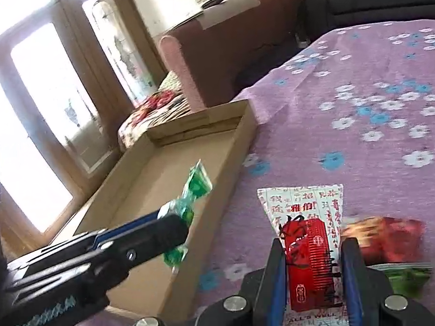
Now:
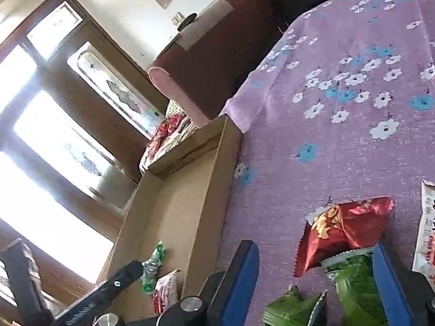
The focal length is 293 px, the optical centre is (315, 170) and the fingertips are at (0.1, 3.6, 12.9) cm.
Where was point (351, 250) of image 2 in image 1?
[389, 263]
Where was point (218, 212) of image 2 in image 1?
[223, 196]
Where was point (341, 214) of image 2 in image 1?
[383, 227]
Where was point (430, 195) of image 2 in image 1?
out of view
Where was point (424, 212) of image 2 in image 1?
out of view
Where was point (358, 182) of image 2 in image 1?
[387, 201]
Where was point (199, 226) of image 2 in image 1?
[206, 206]
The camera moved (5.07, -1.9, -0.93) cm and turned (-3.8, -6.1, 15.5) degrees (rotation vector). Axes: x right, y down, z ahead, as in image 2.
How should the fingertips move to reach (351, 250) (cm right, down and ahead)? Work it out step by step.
Same point in image 1: (389, 263)
Lens distortion: small
With the camera's turn undone = (389, 263) rotated by (3.8, 6.1, -15.5) degrees = (442, 218)
Parallax in x = 442 - 351 = 91 px
Pixels from centre = 442 - 315 = 127 px
Depth = (focal length · move right - pixels from centre · move ahead) / parallax = (293 · 5.07 - 127 · (-0.93)) / 91 = (1485.51 - (-118.11)) / 91 = 1603.62 / 91 = 17.6 cm
Right of the camera ≈ 2.2 cm
Down from the camera ≈ 5.0 cm
From the fingertips = (right, down, depth) - fingertips = (2.2, 5.0, 17.6) - (0.1, 3.6, 12.9) = (2.1, 1.4, 4.7) cm
Would the fingertips close on that exact spot? no
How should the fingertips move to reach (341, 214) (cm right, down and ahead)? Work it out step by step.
Same point in image 1: (383, 227)
Lens distortion: small
With the camera's turn undone = (383, 227) rotated by (3.8, 6.1, -15.5) degrees = (426, 184)
Parallax in x = 426 - 341 = 85 px
Pixels from centre = 426 - 315 = 111 px
Depth = (focal length · move right - pixels from centre · move ahead) / parallax = (293 · 5.07 - 111 · (-0.93)) / 85 = (1485.51 - (-103.23)) / 85 = 1588.74 / 85 = 18.7 cm
Right of the camera = (x - centre x) · depth / focal length = (341 - 315) · 18.7 / 293 = 1.7 cm
Down from the camera = (y - centre y) · depth / focal length = (214 - 170) · 18.7 / 293 = 2.8 cm
From the fingertips = (right, down, depth) - fingertips = (1.7, 2.8, 18.7) - (0.1, 3.6, 12.9) = (1.6, -0.8, 5.8) cm
Would the fingertips close on that exact spot? no
